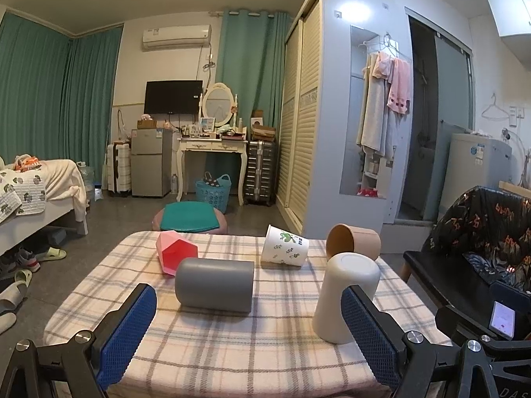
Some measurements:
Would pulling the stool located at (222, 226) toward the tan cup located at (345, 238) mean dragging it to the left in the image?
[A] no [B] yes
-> A
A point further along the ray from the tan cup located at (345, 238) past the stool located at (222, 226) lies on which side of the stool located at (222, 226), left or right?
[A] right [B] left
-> B
